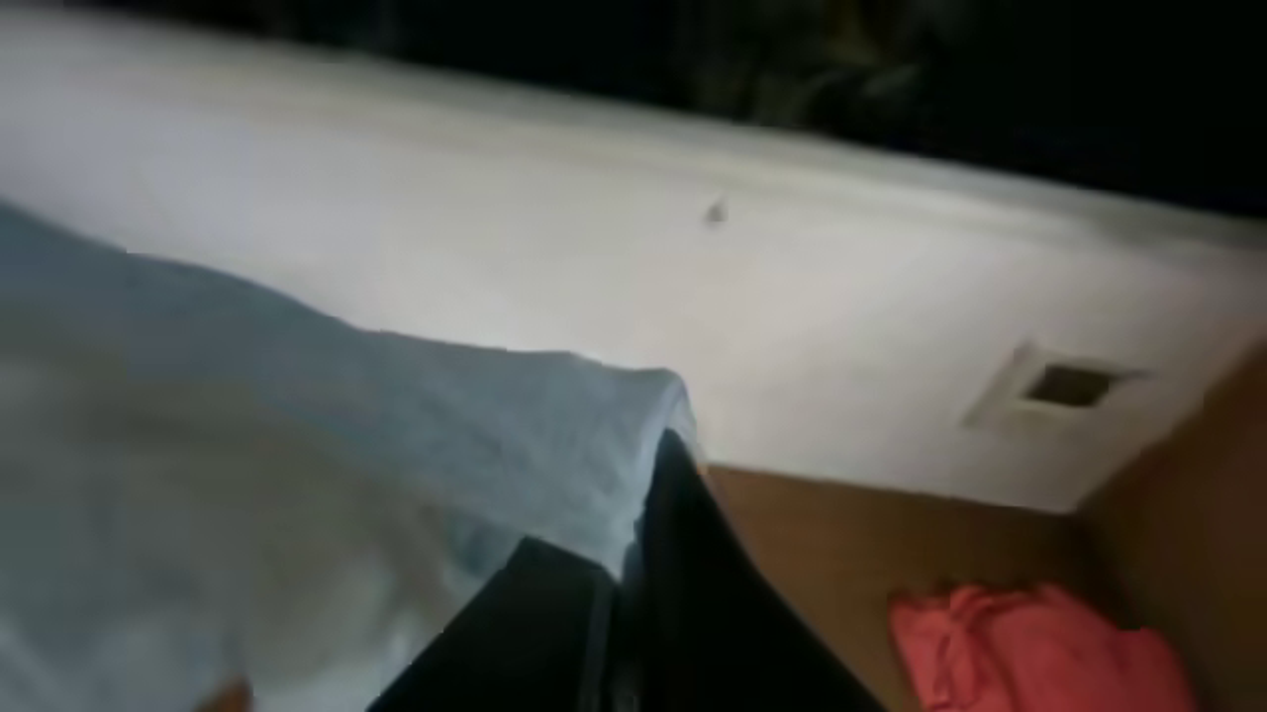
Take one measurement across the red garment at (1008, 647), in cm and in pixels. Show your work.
True span ≈ 27.6 cm
Opposite edges: (897, 647), (1169, 647)
Apparent span = 1169 - 897 = 272 px
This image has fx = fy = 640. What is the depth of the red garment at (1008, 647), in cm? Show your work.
Depth = focal length × true span / apparent span = 640 × 27.6 / 272 = 64.9 cm
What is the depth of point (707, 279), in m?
0.618
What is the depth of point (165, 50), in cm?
51.3
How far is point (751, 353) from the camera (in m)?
0.675
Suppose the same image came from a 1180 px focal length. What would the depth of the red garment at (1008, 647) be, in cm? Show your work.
Depth = focal length × true span / apparent span = 1180 × 27.6 / 272 = 119.7 cm
